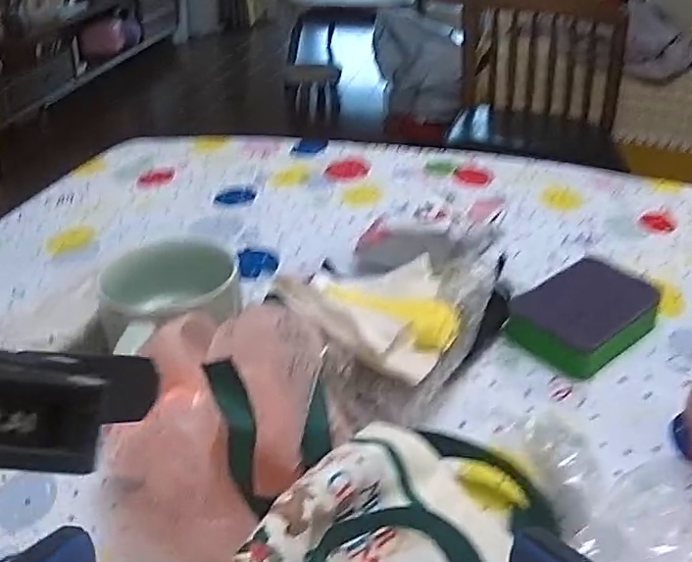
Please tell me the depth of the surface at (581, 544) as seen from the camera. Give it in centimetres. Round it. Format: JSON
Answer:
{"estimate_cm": 31}
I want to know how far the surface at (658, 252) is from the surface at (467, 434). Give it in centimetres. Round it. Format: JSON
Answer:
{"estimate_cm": 29}
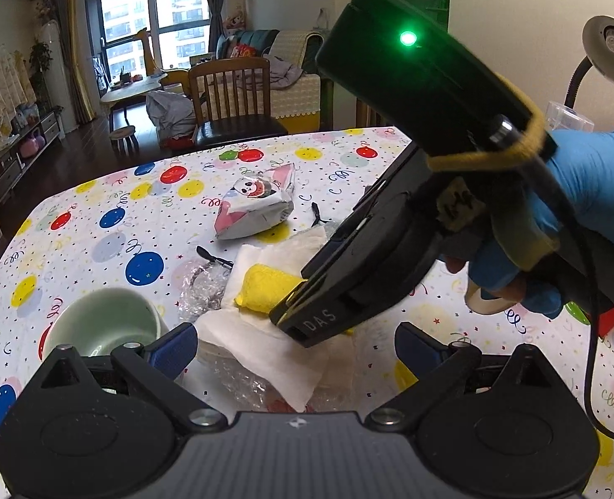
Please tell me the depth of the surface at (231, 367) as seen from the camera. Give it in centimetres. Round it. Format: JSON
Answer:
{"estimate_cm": 17}
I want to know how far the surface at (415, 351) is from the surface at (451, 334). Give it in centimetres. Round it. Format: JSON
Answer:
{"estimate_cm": 14}
